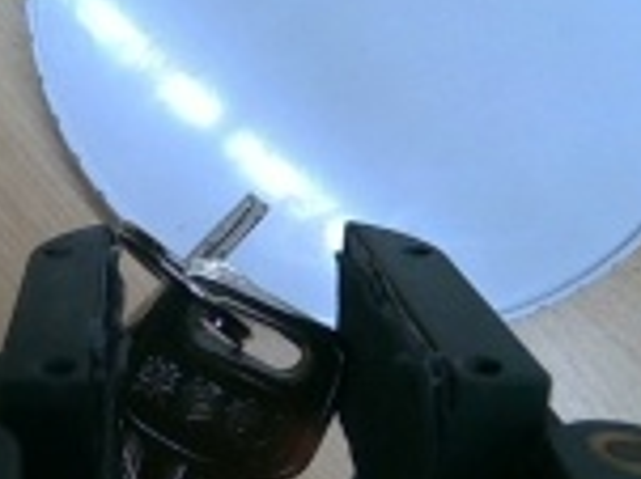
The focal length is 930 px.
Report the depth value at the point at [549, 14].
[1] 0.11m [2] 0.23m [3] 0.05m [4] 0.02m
2
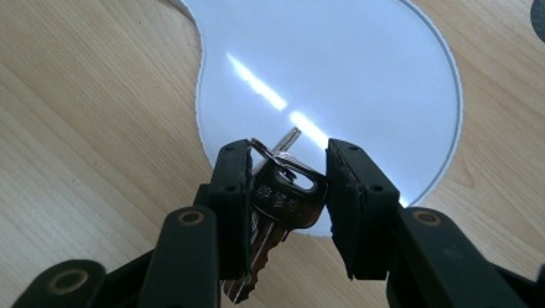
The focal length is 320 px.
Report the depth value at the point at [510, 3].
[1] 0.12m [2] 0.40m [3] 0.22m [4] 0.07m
3
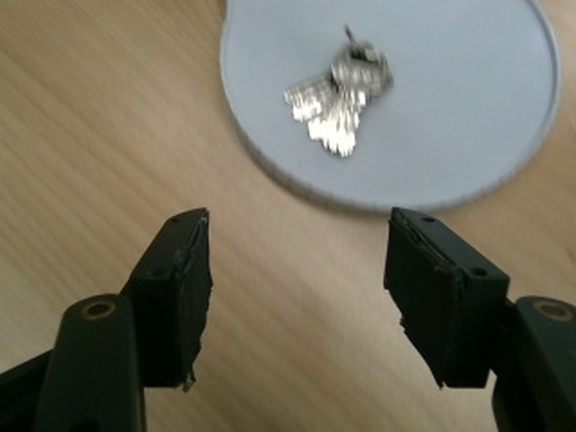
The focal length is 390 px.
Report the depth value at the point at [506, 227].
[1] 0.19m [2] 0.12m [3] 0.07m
1
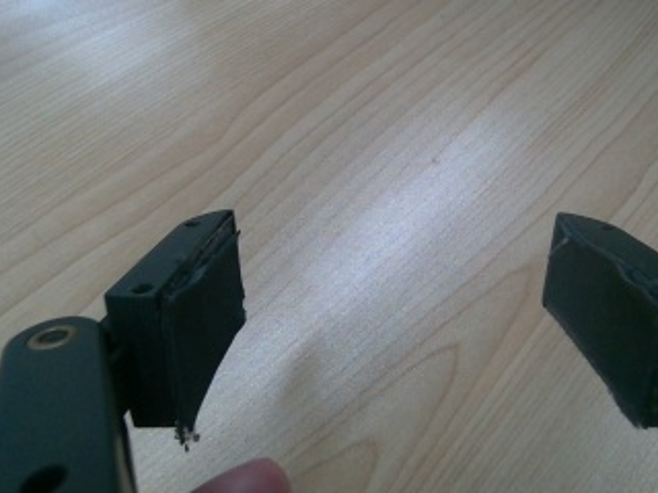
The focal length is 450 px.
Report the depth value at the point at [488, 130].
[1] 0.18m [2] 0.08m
1
